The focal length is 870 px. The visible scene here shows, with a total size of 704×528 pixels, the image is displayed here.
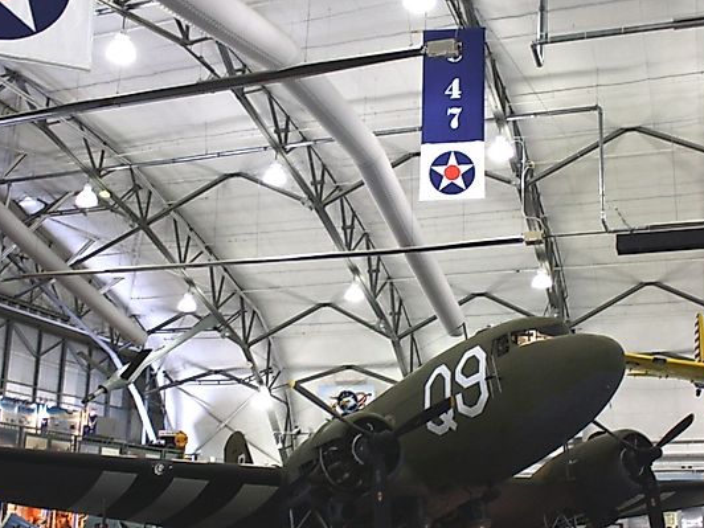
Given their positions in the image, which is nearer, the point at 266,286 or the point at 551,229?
the point at 551,229

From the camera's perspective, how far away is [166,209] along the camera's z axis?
2883cm

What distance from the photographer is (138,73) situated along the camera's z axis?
23.1 metres

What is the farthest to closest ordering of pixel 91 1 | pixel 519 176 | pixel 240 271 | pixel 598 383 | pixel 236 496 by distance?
1. pixel 240 271
2. pixel 519 176
3. pixel 236 496
4. pixel 598 383
5. pixel 91 1

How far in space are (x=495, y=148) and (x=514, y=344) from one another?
10183mm

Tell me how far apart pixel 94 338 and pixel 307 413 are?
8786mm

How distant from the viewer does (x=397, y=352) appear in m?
31.2

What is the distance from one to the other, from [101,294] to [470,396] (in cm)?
2294

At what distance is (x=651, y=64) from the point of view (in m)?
21.5

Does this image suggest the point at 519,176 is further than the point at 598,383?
Yes

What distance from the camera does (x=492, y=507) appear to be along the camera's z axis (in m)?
13.4

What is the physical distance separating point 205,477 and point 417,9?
8.54 m

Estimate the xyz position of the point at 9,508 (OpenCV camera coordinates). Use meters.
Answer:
(-10.67, 7.64, 27.13)

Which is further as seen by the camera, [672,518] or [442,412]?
[672,518]

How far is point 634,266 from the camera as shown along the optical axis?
1132 inches

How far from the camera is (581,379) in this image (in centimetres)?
1052

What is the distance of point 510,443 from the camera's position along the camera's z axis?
11.1 meters

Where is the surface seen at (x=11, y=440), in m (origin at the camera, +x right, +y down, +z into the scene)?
(-9.46, 4.88, 24.12)

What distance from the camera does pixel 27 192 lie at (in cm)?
3022

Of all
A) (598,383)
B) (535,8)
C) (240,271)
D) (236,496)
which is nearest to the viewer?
(598,383)

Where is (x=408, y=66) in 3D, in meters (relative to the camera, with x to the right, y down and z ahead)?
(1.45, -5.07, 22.33)

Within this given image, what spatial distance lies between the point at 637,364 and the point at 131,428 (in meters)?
24.0

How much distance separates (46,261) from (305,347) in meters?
11.0
